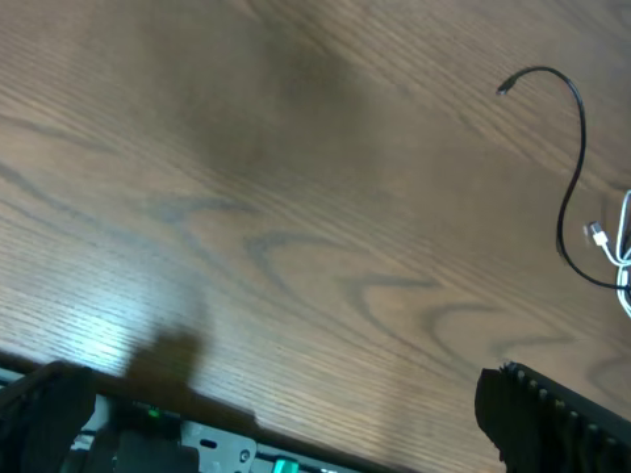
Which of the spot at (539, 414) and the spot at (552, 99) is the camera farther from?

That would be the spot at (552, 99).

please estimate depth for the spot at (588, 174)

Estimated at 55 cm.

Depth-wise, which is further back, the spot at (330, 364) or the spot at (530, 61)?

The spot at (530, 61) is further.

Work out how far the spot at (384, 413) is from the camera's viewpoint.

The depth is 45 cm.

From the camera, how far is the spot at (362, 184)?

Approximately 46 cm.

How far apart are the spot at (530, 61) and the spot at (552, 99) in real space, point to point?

Estimated: 5 cm.

